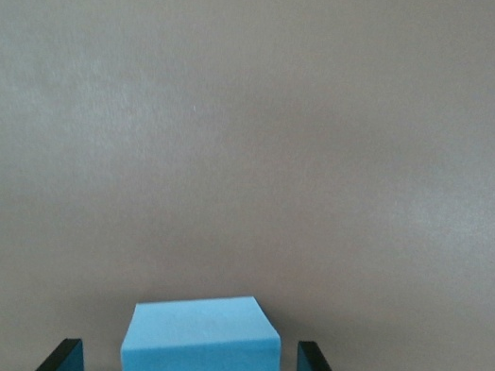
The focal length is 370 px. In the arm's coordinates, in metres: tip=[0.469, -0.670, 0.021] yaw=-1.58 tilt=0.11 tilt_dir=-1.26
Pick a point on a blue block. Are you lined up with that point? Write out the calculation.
Blue block: at (197, 366)
Spot straight below the gripper: (191, 348)
Offset right in the picture ≈ 0.001 m
Offset up in the picture ≈ 0.005 m, after correcting for the viewing angle (in raw pixels, the point is below the landing spot)
Picture right, in the arm's axes = (cos(yaw), sin(yaw)) = (cos(-1.58), sin(-1.58)) = (-0.009, -1.000)
Picture up, in the arm's axes = (-sin(yaw), cos(yaw)) = (1.000, -0.009)
Move = offset right · picture right + offset up · picture up = 0.001 · (-0.009, -1.000) + 0.005 · (1.000, -0.009) = (0.005, -0.001) m
Target = tip + move = (0.469, -0.670) + (0.005, -0.001) = (0.474, -0.671) m
Distance to move = √(0.005² + (-0.001)²) = 0.005 m
Lined up (within 0.02 m)? 0.005 < 0.02, so yes
